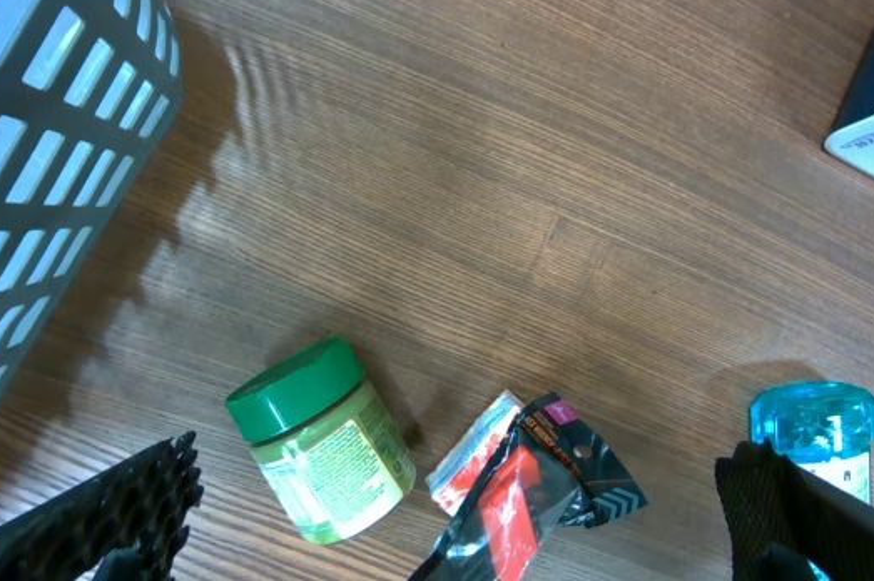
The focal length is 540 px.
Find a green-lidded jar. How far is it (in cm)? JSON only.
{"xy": [316, 424], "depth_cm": 24.4}
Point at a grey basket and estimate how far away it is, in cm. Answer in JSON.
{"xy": [52, 72], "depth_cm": 15.5}
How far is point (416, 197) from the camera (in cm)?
31.0
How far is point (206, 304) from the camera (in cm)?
29.6
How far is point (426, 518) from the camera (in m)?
0.323
